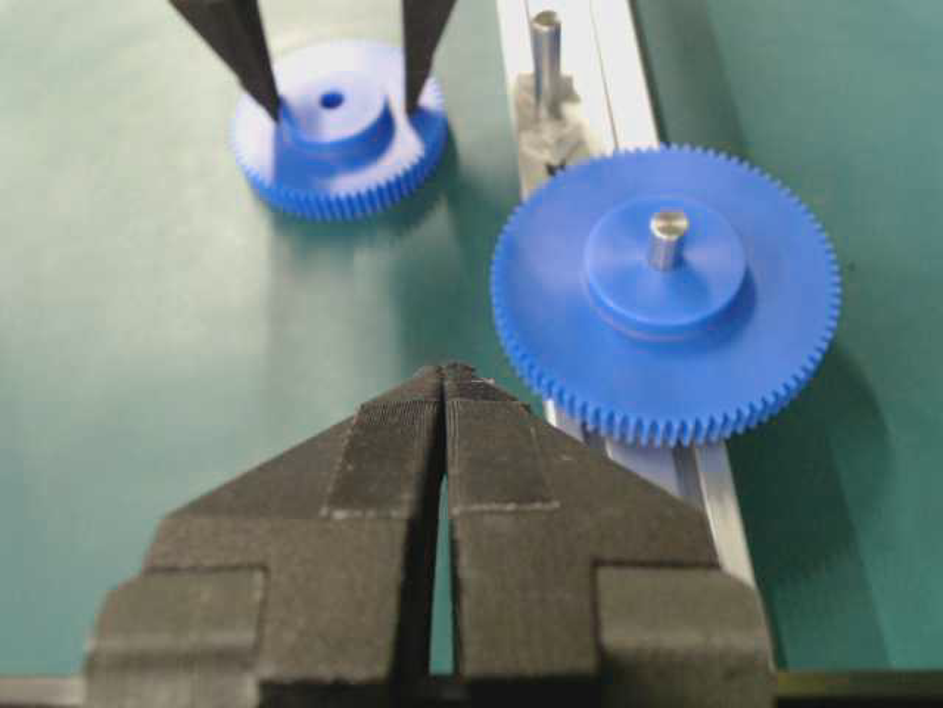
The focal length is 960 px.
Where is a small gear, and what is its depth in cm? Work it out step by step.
Location: (345, 154)
Endpoints: (234, 152), (443, 110)
Size in the image = sqrt((443 - 234)**2 + (152 - 110)**2) = 213 px
Real size ~ 9.5 cm
Depth = focal length * real size / size in the image = 960 * 9.5 / 213 = 42.8 cm
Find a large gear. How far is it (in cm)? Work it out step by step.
Location: (685, 354)
Endpoints: (492, 295), (839, 295)
Size in the image = 839 - 492 = 347 px
Real size ~ 11.9 cm
Depth = focal length * real size / size in the image = 960 * 11.9 / 347 = 32.9 cm
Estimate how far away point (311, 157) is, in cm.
42.3
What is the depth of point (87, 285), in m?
0.422
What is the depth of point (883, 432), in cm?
35.4
